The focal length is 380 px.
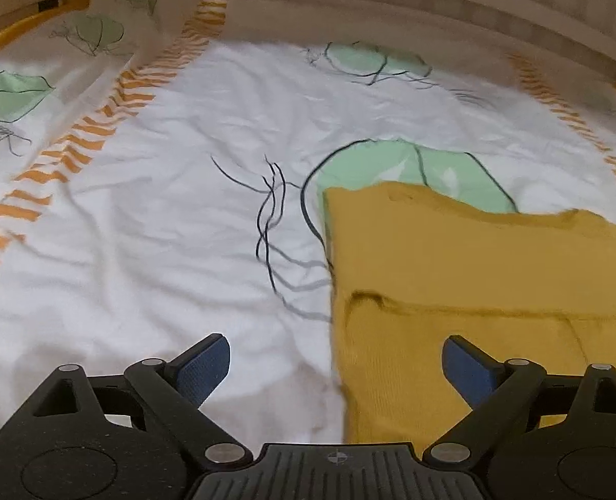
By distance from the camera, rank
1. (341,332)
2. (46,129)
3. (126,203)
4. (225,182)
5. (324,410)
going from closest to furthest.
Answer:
(324,410), (341,332), (126,203), (225,182), (46,129)

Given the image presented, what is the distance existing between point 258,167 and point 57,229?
20.1 centimetres

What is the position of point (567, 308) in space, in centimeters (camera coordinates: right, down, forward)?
(20.7, 4.7, 25.2)

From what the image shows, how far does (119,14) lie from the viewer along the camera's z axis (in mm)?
610

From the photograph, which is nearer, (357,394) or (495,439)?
(495,439)

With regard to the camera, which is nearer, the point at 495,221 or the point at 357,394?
the point at 357,394

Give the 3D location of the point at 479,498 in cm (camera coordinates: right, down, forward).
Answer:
(2.5, 3.8, 4.4)

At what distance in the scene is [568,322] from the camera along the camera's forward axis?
24.5 centimetres

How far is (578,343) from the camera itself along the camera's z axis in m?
0.23

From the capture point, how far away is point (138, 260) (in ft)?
0.84

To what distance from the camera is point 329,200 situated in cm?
33.5

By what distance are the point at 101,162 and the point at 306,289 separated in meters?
0.26

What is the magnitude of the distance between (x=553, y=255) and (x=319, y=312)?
0.23 m

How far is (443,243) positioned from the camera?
304 millimetres

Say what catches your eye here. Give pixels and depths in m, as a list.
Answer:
- printed bedsheet [146,230]: 0.283 m

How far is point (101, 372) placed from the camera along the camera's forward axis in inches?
7.54

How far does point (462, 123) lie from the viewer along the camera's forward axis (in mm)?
492

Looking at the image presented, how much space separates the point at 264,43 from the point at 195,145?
1.472 ft
